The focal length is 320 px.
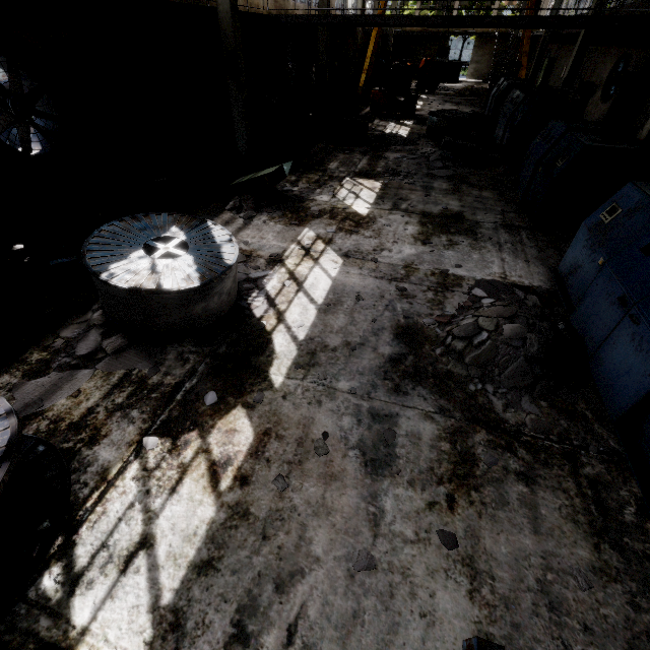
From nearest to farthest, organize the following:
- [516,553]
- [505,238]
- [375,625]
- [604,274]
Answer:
[375,625]
[516,553]
[604,274]
[505,238]

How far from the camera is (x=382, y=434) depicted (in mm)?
3746

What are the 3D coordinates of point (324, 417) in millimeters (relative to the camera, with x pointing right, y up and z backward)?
(-6, -1114, -3895)

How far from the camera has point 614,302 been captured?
4.32 meters

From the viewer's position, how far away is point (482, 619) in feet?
8.40

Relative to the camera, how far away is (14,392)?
13.4 feet

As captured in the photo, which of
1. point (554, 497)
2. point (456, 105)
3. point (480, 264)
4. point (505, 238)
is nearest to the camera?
point (554, 497)

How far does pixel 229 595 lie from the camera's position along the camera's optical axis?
264 cm

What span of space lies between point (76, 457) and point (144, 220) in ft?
11.6

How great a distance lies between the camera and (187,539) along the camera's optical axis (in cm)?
293

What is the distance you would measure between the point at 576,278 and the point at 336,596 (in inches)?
236

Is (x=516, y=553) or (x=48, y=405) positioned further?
(x=48, y=405)

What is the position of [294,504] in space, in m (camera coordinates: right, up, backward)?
(-0.30, -1.75, -3.17)

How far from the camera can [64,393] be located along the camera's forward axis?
13.4 ft

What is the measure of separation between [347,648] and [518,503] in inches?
79.4

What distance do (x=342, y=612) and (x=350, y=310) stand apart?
384 cm

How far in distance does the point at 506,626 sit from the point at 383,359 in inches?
113

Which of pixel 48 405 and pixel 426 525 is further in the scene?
pixel 48 405

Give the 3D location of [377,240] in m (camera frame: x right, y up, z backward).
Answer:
(1.18, 1.92, -7.36)

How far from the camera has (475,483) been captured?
131 inches

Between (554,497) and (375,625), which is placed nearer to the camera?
(375,625)

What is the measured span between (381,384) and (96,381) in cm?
373

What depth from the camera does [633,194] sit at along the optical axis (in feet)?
16.5
